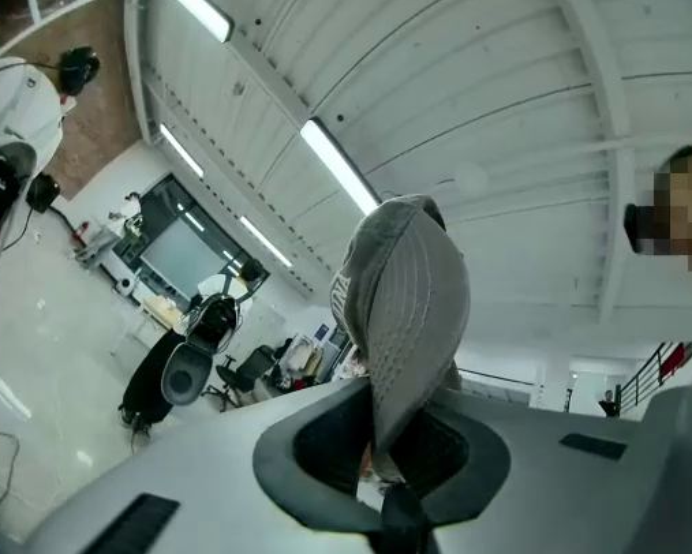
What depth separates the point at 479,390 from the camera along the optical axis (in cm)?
157.2

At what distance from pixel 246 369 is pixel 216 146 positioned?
3492 millimetres

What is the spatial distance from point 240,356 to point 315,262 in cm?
273.2

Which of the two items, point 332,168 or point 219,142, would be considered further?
point 219,142

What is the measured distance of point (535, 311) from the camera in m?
1.75

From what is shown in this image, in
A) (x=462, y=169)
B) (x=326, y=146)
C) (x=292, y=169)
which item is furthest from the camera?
(x=292, y=169)

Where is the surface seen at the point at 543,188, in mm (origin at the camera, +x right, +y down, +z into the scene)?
(1322, -616, 965)

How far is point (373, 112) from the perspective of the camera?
128.2 centimetres

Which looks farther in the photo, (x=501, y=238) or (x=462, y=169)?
(x=501, y=238)

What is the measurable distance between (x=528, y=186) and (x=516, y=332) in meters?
1.97

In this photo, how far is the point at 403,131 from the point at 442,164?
1.247 feet

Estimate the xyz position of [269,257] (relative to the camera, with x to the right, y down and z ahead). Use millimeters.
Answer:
(-1900, -490, 5027)

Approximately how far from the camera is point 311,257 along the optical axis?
3.74 m

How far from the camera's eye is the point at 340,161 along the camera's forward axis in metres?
1.36

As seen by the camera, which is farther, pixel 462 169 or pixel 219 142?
pixel 219 142

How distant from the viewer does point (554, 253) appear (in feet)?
3.95

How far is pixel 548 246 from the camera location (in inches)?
47.61

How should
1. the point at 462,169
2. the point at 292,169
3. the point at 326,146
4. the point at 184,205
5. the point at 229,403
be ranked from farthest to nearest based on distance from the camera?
1. the point at 184,205
2. the point at 229,403
3. the point at 292,169
4. the point at 326,146
5. the point at 462,169

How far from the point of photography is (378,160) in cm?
158.7

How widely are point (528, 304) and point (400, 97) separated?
7.879 ft

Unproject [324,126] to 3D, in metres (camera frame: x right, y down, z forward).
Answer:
(-0.172, -1.036, 1.243)

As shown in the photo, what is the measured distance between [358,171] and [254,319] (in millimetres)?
4165

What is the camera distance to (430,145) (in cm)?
125.6
